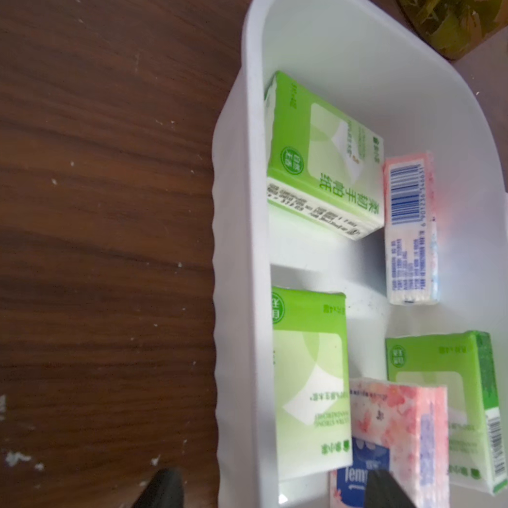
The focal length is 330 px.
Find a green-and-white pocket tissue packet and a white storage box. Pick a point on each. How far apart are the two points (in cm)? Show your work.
Green-and-white pocket tissue packet: pixel (325, 153), depth: about 16.3 cm
White storage box: pixel (315, 31), depth: about 14.5 cm
Difference in the image plane: about 4.4 cm
Depth difference = 16.3 - 14.5 = 1.8 cm
Straight-line distance = sqrt(difference in the image plane^2 + depth difference^2) = sqrt(4.4^2 + 1.8^2) = 4.8 cm
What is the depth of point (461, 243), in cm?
20.5
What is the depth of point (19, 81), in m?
0.124
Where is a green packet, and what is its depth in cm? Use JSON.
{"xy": [438, 359], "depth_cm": 18.0}
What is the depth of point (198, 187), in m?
0.157
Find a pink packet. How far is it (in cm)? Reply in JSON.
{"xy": [399, 414], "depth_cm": 14.2}
